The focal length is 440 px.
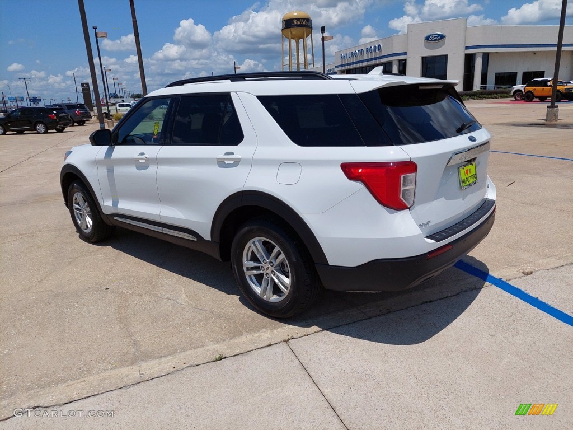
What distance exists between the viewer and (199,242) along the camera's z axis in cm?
380

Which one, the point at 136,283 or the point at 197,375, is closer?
the point at 197,375

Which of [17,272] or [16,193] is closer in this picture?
[17,272]

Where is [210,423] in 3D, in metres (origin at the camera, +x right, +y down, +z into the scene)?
(-0.41, 1.13, 2.40)

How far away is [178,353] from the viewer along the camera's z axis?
10.1 ft

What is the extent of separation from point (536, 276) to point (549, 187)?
3.84m

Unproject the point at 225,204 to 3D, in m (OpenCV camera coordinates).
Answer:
(-0.47, -0.08, 3.42)

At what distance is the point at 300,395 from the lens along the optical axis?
2600 millimetres

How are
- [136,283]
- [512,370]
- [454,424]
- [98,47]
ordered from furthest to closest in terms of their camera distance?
1. [98,47]
2. [136,283]
3. [512,370]
4. [454,424]

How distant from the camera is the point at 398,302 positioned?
3.67 metres

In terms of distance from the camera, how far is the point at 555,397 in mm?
2490

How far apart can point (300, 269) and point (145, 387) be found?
4.05ft

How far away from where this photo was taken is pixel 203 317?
3537mm

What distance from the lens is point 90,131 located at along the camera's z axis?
26.2m

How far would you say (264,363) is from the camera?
9.55 feet

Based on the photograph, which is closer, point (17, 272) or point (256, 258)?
point (256, 258)

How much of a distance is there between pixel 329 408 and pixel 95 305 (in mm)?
2286

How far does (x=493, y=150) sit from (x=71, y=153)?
32.3 feet

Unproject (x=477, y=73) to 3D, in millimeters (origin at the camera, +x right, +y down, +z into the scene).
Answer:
(21426, -15842, 49844)

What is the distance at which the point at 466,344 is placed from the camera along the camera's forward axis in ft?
9.94

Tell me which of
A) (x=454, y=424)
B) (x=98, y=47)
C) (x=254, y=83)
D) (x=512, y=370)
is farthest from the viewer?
(x=98, y=47)

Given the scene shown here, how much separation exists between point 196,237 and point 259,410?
1704mm

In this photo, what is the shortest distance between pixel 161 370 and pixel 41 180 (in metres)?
8.94
